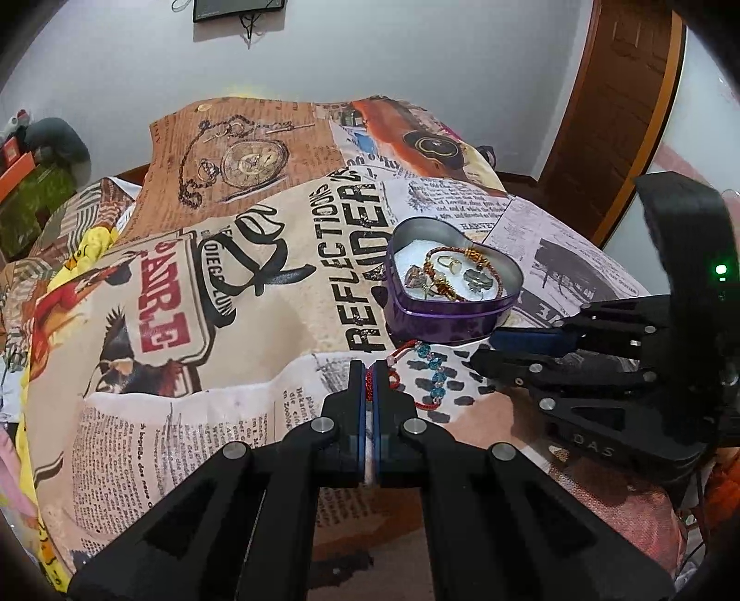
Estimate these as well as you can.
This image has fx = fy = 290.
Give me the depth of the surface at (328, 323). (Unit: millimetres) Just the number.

162

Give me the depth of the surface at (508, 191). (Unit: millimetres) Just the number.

1752

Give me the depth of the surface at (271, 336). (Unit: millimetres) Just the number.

159

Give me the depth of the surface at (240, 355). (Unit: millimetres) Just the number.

157

